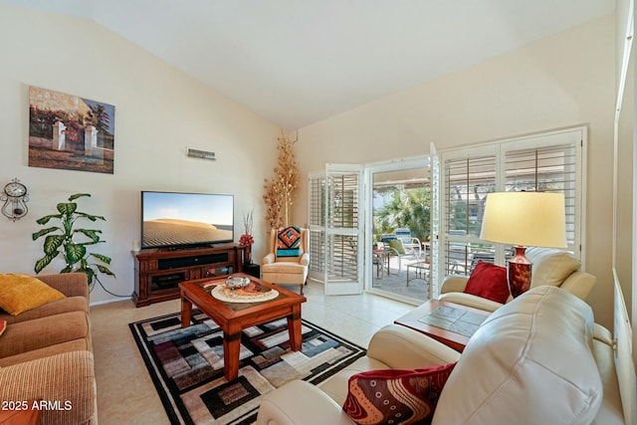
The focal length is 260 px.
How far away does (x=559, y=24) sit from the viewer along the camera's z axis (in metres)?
2.29

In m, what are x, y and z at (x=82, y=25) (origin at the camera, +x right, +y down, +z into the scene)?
(-2.99, -2.37, 3.31)

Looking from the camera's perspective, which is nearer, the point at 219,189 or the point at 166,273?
the point at 166,273

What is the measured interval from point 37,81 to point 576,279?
541cm

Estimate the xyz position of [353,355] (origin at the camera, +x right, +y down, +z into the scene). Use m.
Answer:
(0.31, 1.24, 2.27)

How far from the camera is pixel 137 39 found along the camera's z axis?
355 cm

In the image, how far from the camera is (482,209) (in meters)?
2.87

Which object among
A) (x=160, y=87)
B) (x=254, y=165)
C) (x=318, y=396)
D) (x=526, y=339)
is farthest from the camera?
(x=254, y=165)

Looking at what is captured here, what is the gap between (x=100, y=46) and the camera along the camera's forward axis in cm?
343

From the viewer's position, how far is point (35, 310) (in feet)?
6.22

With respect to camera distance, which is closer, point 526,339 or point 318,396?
point 526,339

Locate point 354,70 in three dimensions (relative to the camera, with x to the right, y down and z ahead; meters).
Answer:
(0.45, -1.78, 3.27)

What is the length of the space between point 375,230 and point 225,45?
364 cm

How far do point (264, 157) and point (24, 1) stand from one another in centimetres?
338

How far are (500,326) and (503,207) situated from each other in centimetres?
114

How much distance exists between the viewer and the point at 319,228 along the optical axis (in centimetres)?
466

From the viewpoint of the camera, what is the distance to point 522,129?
261 cm

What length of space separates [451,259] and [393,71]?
2.37 meters

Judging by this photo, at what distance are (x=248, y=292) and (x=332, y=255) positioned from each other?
6.39 feet

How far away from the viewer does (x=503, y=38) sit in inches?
98.7

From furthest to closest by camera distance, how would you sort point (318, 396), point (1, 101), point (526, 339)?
point (1, 101)
point (318, 396)
point (526, 339)

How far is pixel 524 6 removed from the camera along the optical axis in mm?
2178

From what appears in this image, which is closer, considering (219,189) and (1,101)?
(1,101)
